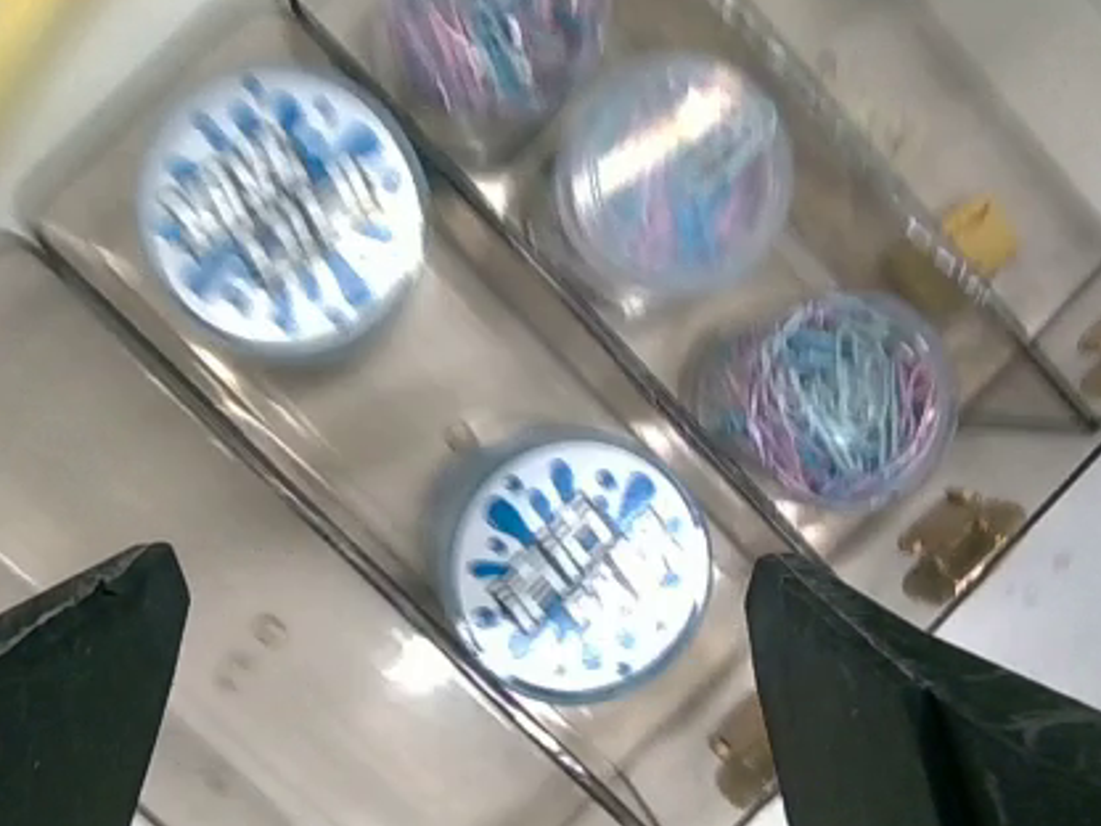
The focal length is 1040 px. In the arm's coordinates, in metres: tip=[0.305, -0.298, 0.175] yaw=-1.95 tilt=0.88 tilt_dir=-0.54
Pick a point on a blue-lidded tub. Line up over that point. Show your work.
Blue-lidded tub: pixel (565, 559)
Spot straight below the gripper: (382, 503)
Gap right in the picture ≈ 0.037 m
Gap up in the picture ≈ -0.009 m
Picture right, in the arm's axes = (cos(yaw), sin(yaw)) = (cos(-1.95), sin(-1.95)) = (-0.370, -0.929)
Picture up, in the arm's axes = (-sin(yaw), cos(yaw)) = (0.929, -0.370)
Move = gap right × picture right + gap up × picture up = 0.037 × (-0.370, -0.929) + (-0.009) × (0.929, -0.370) = (-0.022, -0.031) m
Goal = tip + move = (0.305, -0.298) + (-0.022, -0.031) = (0.283, -0.329) m
Length of the move = √((-0.022)² + (-0.031)²) = 0.038 m
Lined up before moving (within 0.02 m)? 0.038 ≥ 0.02, so no
